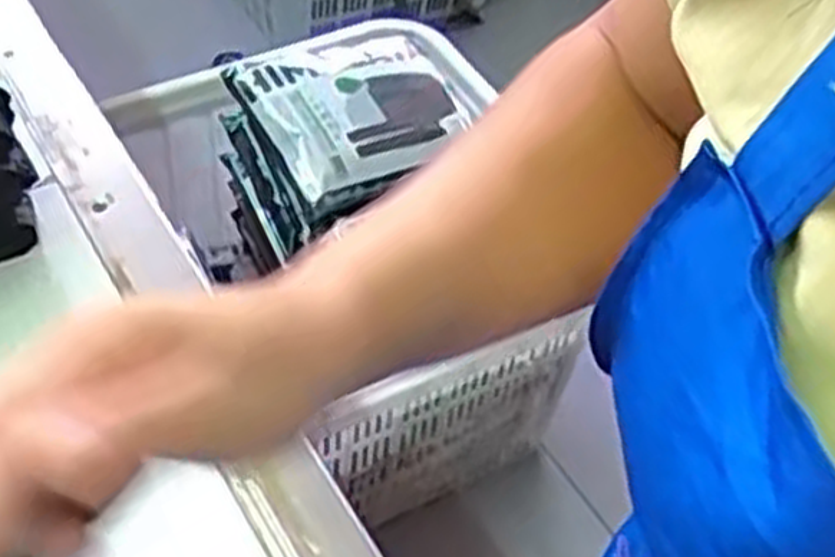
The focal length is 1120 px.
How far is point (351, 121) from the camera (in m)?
1.472
